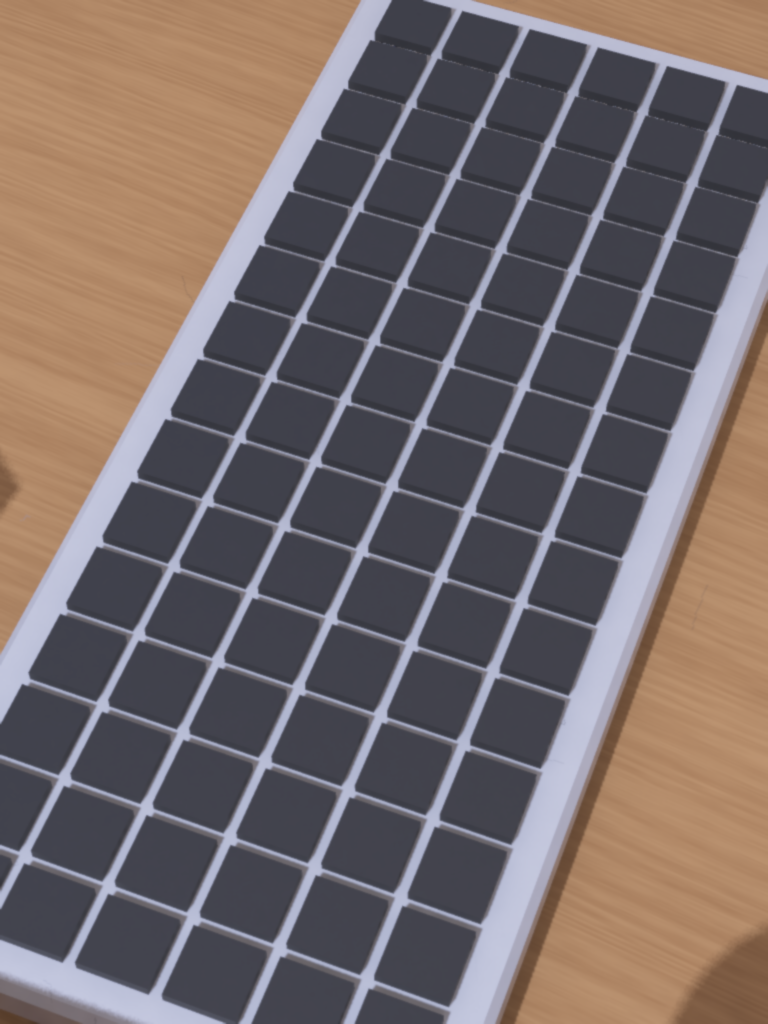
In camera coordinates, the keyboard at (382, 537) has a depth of 20 inches.
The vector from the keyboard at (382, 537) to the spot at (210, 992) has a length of 4 inches.
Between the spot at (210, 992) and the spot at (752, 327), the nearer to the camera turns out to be the spot at (210, 992).
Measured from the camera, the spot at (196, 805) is 19 inches away.
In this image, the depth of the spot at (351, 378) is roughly 21 inches.
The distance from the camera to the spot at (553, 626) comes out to 20 inches.
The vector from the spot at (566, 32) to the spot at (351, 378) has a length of 5 inches.
